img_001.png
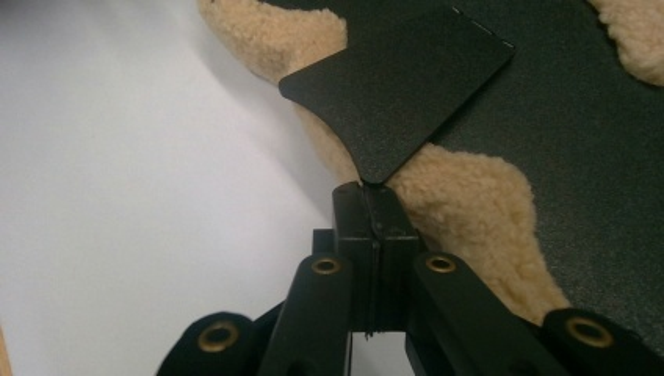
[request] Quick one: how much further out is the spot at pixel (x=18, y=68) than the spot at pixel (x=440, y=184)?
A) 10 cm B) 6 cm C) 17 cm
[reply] A
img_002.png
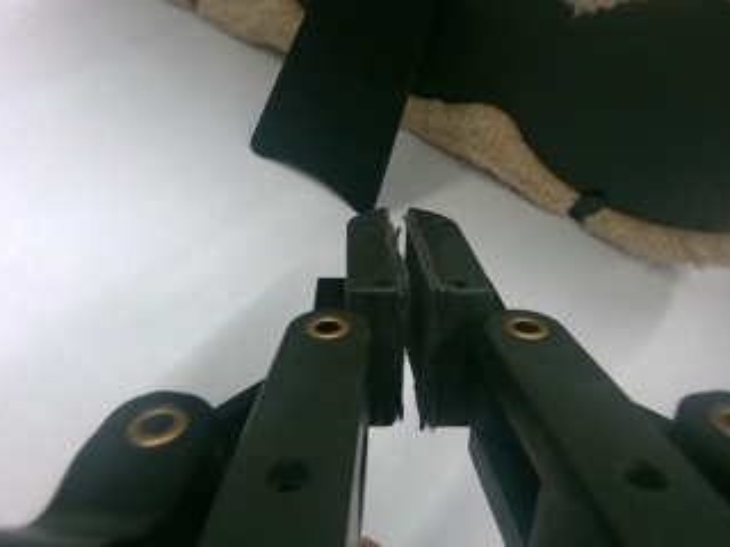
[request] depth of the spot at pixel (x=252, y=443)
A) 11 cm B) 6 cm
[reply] B
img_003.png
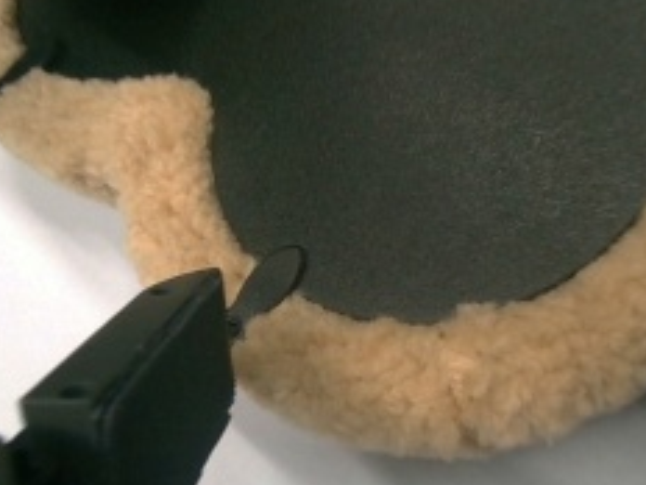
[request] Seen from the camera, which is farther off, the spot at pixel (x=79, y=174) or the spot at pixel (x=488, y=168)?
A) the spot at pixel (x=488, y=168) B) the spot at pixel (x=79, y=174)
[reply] B
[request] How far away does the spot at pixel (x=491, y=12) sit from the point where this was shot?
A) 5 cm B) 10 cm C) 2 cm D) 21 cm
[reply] B
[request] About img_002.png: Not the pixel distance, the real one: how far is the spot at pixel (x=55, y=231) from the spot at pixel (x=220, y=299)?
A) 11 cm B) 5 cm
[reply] B
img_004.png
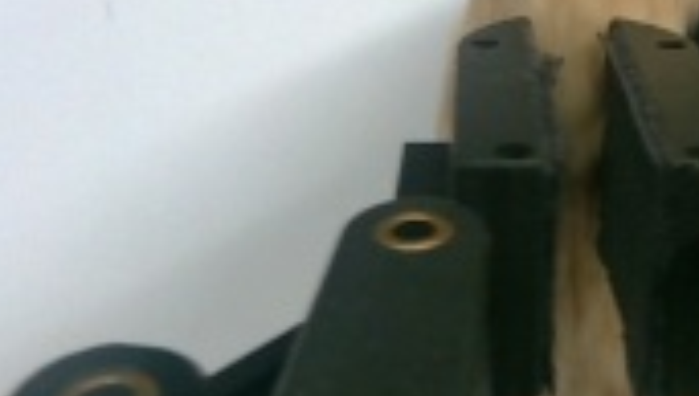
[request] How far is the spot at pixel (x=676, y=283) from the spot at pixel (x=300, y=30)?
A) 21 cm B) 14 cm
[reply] B
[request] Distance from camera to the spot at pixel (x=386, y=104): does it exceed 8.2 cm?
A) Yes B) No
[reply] A
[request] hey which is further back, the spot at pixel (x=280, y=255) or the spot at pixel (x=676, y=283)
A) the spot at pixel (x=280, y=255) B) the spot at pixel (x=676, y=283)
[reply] A
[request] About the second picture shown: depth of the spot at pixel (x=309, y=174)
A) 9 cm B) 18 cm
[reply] B
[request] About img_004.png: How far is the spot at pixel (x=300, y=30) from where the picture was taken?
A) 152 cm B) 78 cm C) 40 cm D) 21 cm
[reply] D
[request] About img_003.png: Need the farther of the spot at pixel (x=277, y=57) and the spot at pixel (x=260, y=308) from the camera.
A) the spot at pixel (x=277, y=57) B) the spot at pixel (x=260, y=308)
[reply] A
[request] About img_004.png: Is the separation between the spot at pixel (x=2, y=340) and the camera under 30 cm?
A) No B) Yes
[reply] B
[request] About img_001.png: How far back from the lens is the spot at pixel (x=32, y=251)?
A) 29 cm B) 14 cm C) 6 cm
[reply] B
